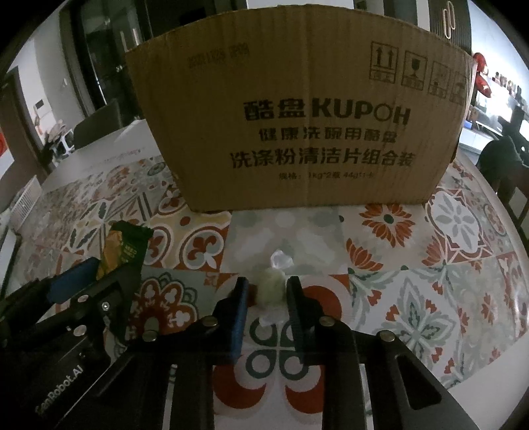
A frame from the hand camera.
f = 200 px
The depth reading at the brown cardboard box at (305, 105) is 0.10 meters.
